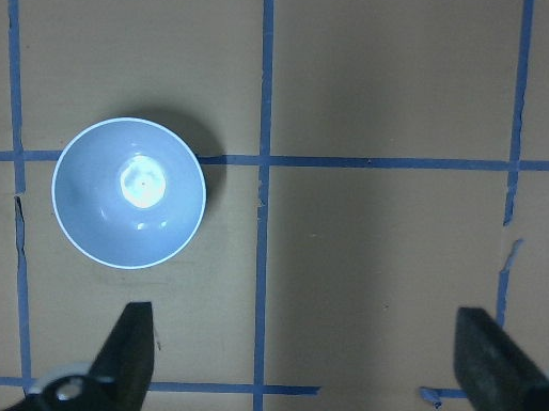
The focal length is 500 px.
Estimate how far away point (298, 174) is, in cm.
48.5
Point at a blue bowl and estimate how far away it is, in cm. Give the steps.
Location: (128, 191)
Endpoints: (94, 125), (162, 260)
Size in the image = sqrt((162 - 94)**2 + (260 - 125)**2) = 151 px
Actual size ~ 13.5 cm
Depth = focal length * actual size / size in the image = 500 * 13.5 / 151 = 44.7 cm
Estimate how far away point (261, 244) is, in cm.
49.5
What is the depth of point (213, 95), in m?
0.478
